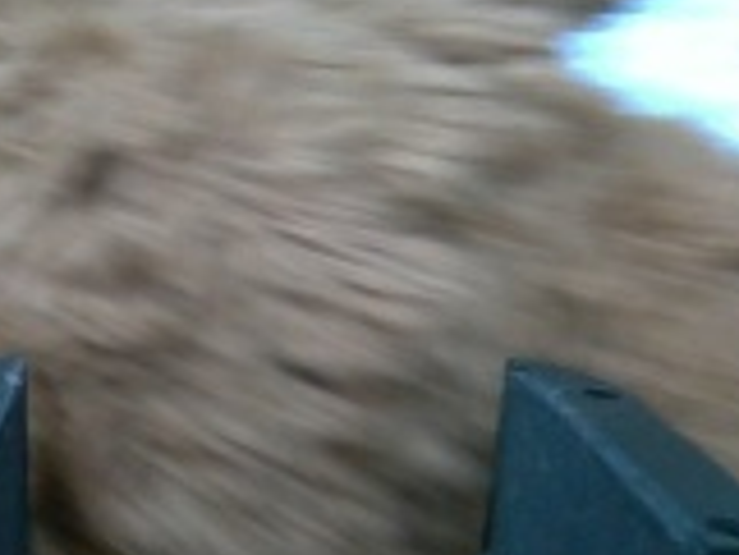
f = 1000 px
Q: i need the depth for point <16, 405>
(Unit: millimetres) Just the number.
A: 92
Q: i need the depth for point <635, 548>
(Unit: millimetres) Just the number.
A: 83
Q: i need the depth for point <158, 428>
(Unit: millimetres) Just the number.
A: 104
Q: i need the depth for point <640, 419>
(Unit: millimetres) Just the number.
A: 94
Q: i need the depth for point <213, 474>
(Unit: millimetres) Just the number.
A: 102
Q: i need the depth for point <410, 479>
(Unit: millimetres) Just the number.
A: 106
